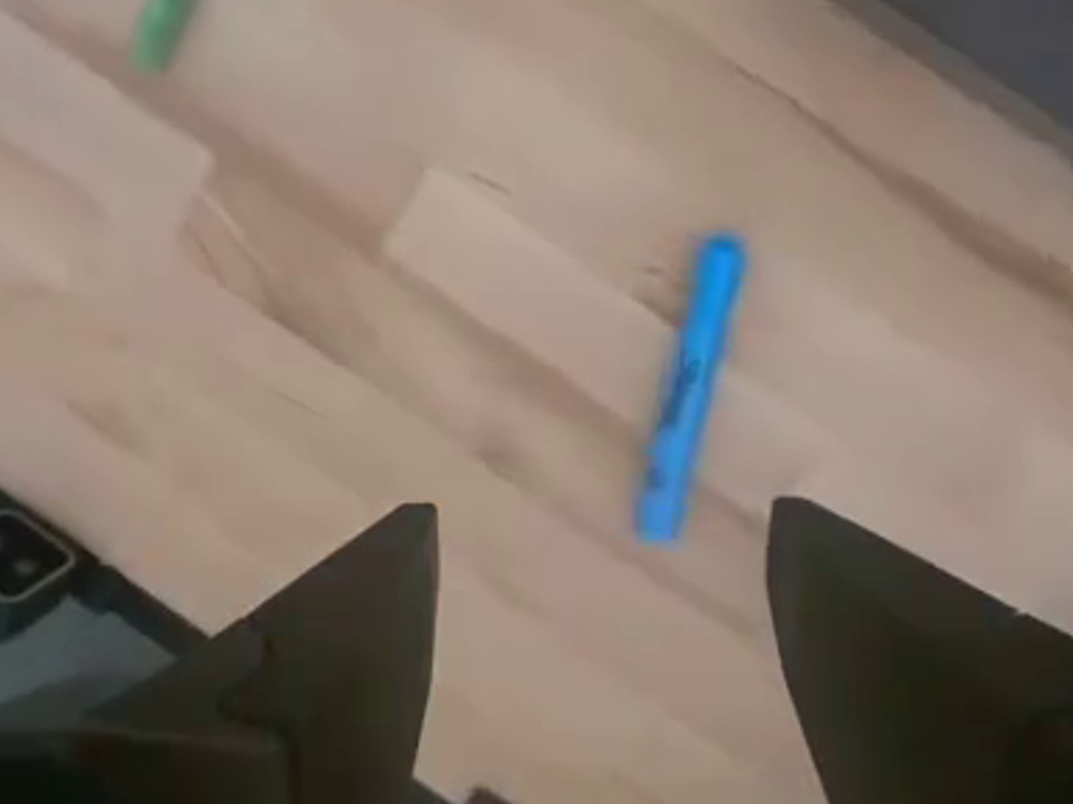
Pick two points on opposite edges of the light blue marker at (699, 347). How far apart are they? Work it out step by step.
Actual size ≈ 12.4 cm
Opposite edges: (652, 542), (728, 234)
Apparent size = √((728 − 652)² + (542 − 234)²) = 317 px
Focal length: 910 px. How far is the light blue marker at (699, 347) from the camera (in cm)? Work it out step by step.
Depth = focal length × actual size / apparent size = 910 × 12.4 / 317 = 35.6 cm
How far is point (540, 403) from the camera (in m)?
0.37
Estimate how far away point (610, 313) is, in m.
0.36
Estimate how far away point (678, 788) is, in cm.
40.0
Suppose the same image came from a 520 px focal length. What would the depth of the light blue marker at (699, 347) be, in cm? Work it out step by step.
Depth = focal length × actual size / apparent size = 520 × 12.4 / 317 = 20.3 cm
